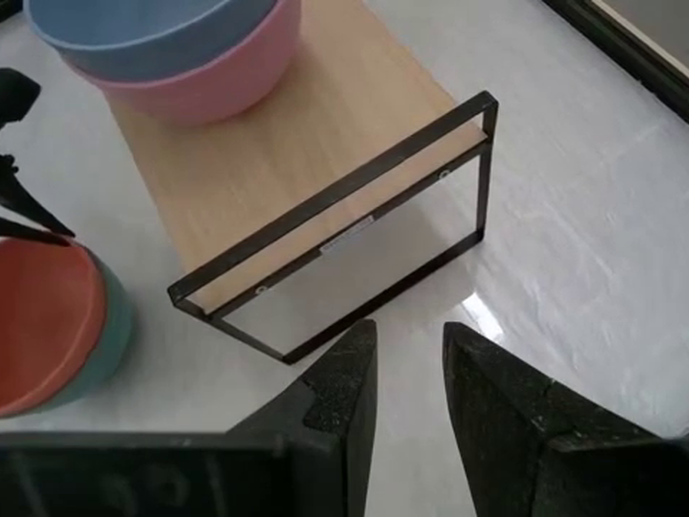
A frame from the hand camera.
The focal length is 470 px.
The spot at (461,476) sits 13.4 inches from the camera.
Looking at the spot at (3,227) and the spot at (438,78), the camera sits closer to the spot at (3,227).
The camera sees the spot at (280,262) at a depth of 10.6 inches.
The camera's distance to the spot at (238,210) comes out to 11.2 inches.
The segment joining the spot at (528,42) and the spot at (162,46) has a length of 15.8 inches.
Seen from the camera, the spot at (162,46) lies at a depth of 9.3 inches.
